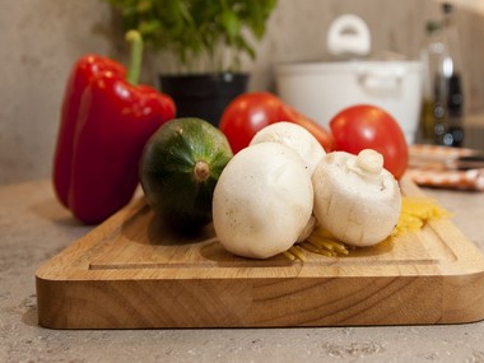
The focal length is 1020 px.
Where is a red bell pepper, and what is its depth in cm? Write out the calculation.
Pixel: (105, 134)
Edges: (82, 220), (130, 32)
Apparent size = sqrt((130 - 82)**2 + (220 - 32)**2) = 194 px
Physical size ~ 13.6 cm
Depth = focal length * physical size / apparent size = 1020 * 13.6 / 194 = 71.5 cm
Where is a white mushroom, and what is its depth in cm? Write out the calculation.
Pixel: (263, 200)
Edges: (242, 255), (282, 144)
Apparent size = sqrt((282 - 242)**2 + (255 - 144)**2) = 118 px
Physical size ~ 6.2 cm
Depth = focal length * physical size / apparent size = 1020 * 6.2 / 118 = 53.6 cm
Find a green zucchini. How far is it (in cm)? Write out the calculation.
Pixel: (184, 171)
Edges: (175, 227), (192, 117)
Apparent size = sqrt((192 - 175)**2 + (227 - 117)**2) = 111 px
Physical size ~ 6.5 cm
Depth = focal length * physical size / apparent size = 1020 * 6.5 / 111 = 59.7 cm
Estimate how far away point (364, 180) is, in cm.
55.3
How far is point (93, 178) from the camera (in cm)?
70.8
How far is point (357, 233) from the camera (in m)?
0.546
